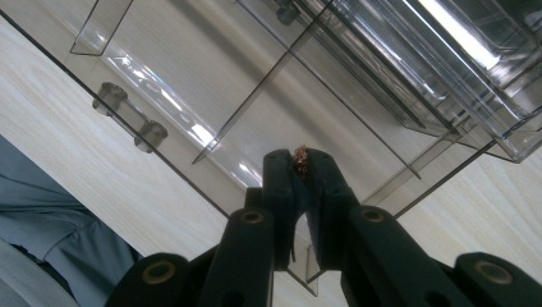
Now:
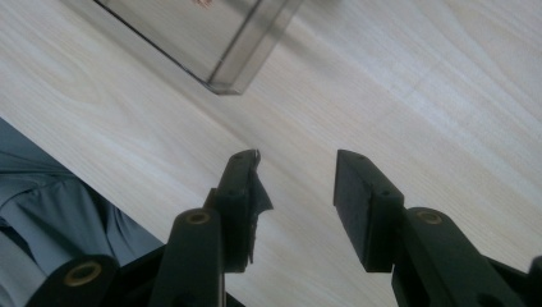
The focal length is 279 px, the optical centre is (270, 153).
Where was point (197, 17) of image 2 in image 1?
[262, 124]
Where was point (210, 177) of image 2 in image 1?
hidden
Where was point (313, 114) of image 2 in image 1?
hidden
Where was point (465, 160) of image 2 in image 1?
hidden
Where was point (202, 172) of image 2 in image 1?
hidden
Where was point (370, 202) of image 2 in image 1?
on the gripper
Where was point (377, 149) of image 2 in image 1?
hidden
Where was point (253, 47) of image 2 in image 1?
hidden
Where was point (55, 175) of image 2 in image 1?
[90, 213]
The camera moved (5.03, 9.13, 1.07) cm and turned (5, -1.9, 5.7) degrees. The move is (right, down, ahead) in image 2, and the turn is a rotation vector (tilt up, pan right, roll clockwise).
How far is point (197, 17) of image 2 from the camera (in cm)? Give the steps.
In image 1: (262, 124)
Lens distortion: small
Corrected for the turn = (262, 124) rotated by (-5, 1.9, -5.7) degrees = (270, 149)
Shift in y = 149 - 17 = 132 px
Pixels from centre = 149 - 153 = -4 px
Depth = (focal length · move down - pixels from centre · move ahead) / shift = (279 · 9.13 - (-4) · 1.07) / 132 = (2547.27 - (-4.28)) / 132 = 2551.55 / 132 = 19.3 cm
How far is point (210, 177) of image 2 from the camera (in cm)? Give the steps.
In image 1: hidden, so can't triangulate
Depth ≈ 20.8 cm
